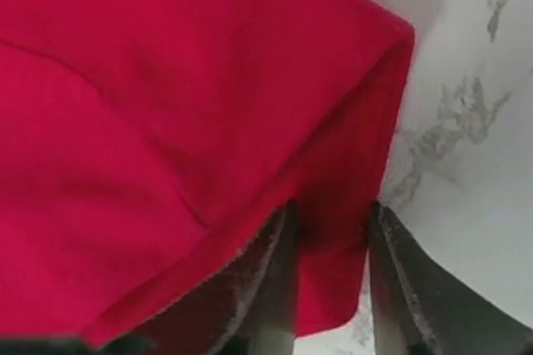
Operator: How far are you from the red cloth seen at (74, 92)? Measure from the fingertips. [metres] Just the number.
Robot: 0.071
